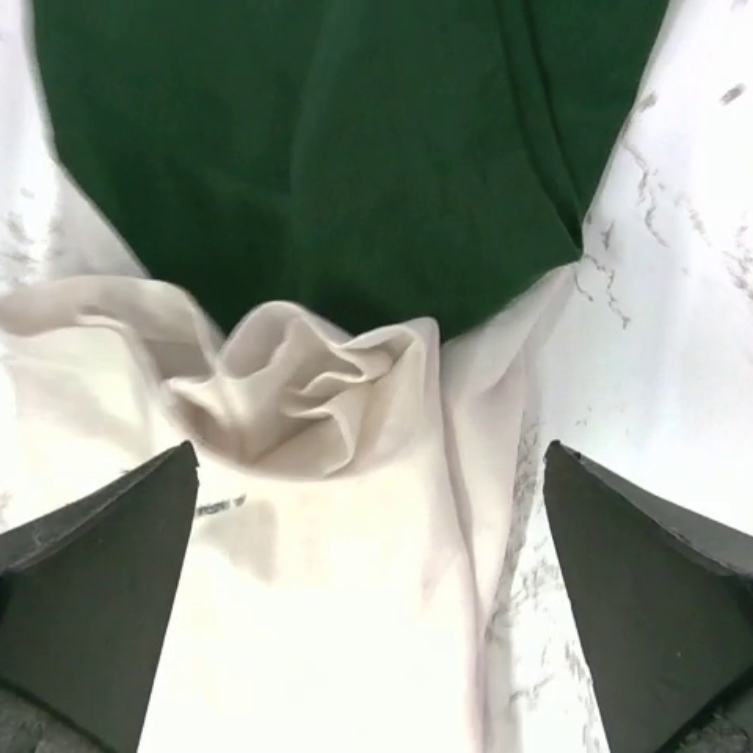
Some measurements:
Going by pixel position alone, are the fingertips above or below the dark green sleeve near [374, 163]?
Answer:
below
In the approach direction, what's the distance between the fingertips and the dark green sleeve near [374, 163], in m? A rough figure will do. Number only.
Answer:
0.13
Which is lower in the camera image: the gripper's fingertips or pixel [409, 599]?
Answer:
pixel [409, 599]
